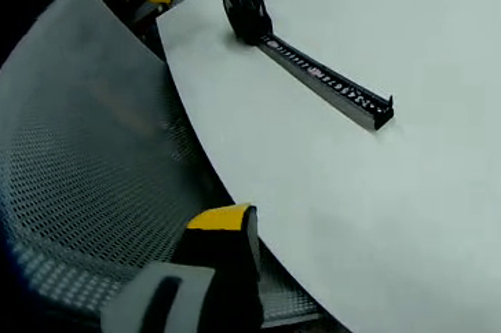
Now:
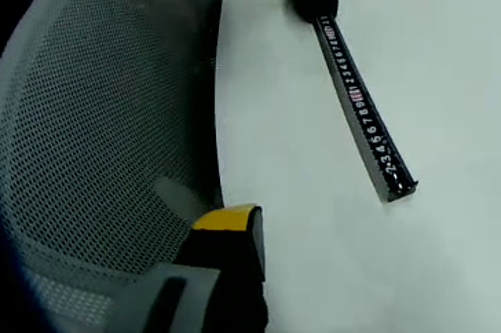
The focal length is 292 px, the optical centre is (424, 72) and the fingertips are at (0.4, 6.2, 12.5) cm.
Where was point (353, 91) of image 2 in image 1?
[311, 70]
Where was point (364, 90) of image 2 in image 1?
[320, 65]
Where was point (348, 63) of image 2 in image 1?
[298, 55]
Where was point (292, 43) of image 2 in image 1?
[244, 63]
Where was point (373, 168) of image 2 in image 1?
[352, 111]
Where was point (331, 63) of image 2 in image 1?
[284, 63]
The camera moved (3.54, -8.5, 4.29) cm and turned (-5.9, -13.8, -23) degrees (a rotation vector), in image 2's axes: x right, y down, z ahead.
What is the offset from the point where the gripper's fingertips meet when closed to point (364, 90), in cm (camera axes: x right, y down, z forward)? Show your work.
Match in image 1: (320, 65)
Lens distortion: small
Corrected for the turn = (320, 65) rotated by (5.9, 13.8, 23) degrees = (408, 11)
Shift in y = 11 - 90 = -79 px
Pixels from centre = 11 - 72 = -61 px
Depth = (focal length * move down - pixels from centre * move ahead) / shift = (292 * (-8.5) - (-61) * 4.29) / (-79) = (-2482 - (-261.69)) / (-79) = -2220.31 / (-79) = 28.1 cm
Right of the camera ~ -6.0 cm
Down from the camera ~ 1.7 cm
From the fingertips = (right, down, depth) - fingertips = (-6.0, 1.7, 28.1) - (0.4, 6.2, 12.5) = (-6.4, -4.5, 15.6) cm
Would closing now pinch that exact spot? no
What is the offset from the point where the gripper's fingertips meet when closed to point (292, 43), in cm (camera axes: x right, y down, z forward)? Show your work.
Match in image 1: (244, 63)
Lens distortion: too large to triangulate
Estimated depth ~ 31.8 cm
Right of the camera ~ -15.6 cm
Down from the camera ~ -3.5 cm
From the fingertips = (right, down, depth) - fingertips = (-15.6, -3.5, 31.8) - (0.4, 6.2, 12.5) = (-16.0, -9.7, 19.3) cm
Would closing now pinch that exact spot? no
